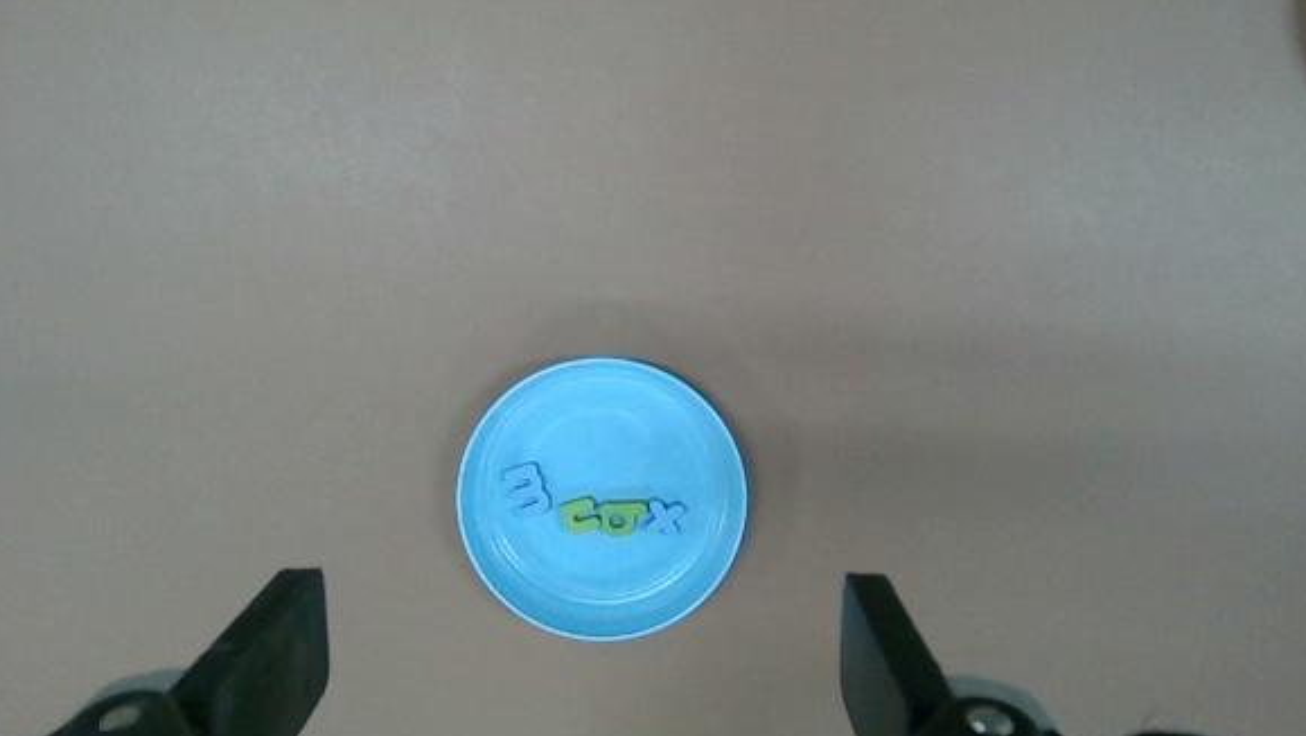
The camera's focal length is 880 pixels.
| width across the blue round plate (meters) | 0.198 |
